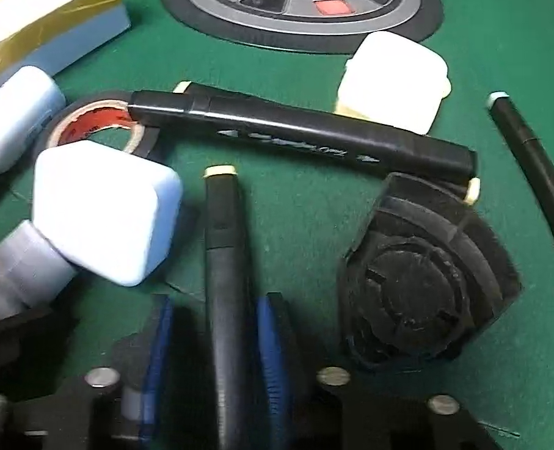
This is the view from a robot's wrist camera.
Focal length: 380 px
<question>distance from camera to pixel column 444, row 179, in centimeters?</question>
<answer>13.9</answer>
<question>What distance separates pixel column 380, row 350 from the camera, in centimeters?</question>
<answer>10.3</answer>
<question>What's the distance to pixel column 465, row 101 from the camera position, in centimeters?</question>
<answer>18.9</answer>
<question>Could you figure out which of pixel column 140, row 127 and pixel column 135, row 244 is farther away?</question>
<answer>pixel column 140, row 127</answer>
<question>I want to know how far pixel column 462, row 215 is from the camera. (Unit: centimeters)</question>
<answer>12.3</answer>
